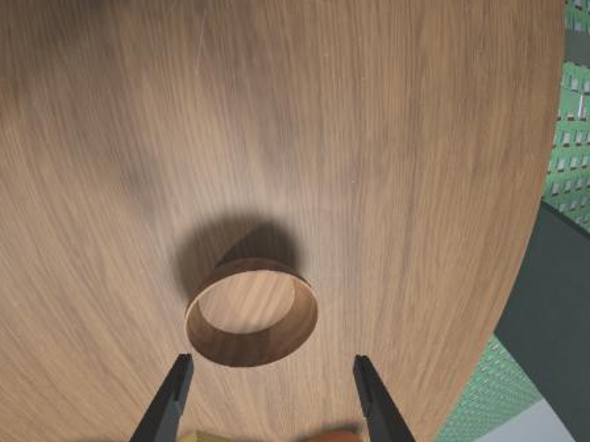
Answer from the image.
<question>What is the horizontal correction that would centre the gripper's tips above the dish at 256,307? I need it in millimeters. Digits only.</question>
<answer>29</answer>
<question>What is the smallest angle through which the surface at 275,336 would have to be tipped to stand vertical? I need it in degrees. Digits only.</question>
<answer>26</answer>
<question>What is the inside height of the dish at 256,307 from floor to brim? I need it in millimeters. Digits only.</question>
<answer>27</answer>
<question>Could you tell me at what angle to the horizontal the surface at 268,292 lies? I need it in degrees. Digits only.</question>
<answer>0</answer>
